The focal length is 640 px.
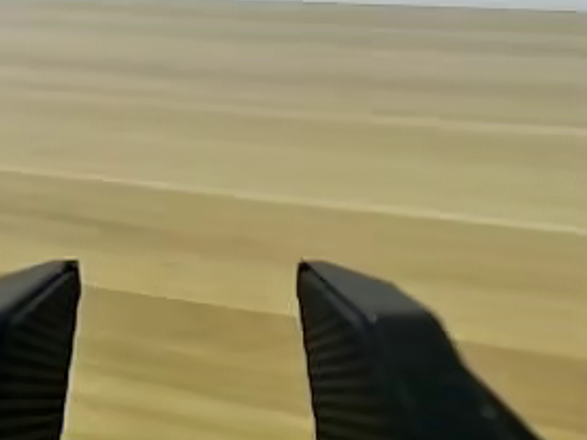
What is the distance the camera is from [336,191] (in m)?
0.279

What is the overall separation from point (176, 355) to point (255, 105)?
0.700 feet

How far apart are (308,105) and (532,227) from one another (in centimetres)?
14.8

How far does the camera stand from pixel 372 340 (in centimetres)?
7.3

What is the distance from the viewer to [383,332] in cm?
7.5

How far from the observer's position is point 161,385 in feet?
0.547

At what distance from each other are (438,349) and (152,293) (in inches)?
5.67

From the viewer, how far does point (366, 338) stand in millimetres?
74

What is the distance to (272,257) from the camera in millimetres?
230

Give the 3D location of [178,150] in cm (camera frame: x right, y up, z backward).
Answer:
(-5.5, 3.3, -30.3)

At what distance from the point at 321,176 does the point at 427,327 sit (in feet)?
0.712

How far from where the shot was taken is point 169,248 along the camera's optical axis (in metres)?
0.228

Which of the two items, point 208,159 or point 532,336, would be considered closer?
point 532,336

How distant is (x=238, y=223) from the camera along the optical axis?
0.248m

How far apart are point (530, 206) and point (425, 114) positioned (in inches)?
4.12

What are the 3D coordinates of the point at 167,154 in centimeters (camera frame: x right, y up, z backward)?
(-5.9, 3.1, -29.9)

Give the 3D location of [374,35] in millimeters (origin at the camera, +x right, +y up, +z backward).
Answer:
(61, 143, -516)

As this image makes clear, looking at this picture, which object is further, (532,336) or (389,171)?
(389,171)

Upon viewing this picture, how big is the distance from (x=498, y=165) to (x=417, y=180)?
0.142 ft

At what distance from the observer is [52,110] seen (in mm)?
336
